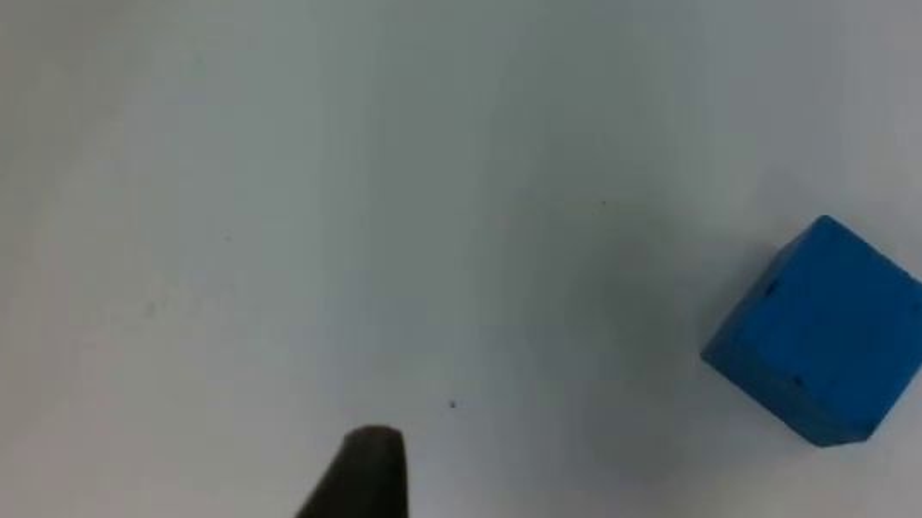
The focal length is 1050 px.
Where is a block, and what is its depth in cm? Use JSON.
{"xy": [828, 327], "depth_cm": 31.0}
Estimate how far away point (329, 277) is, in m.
0.37
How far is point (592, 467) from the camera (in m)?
0.35
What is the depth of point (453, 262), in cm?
37.2
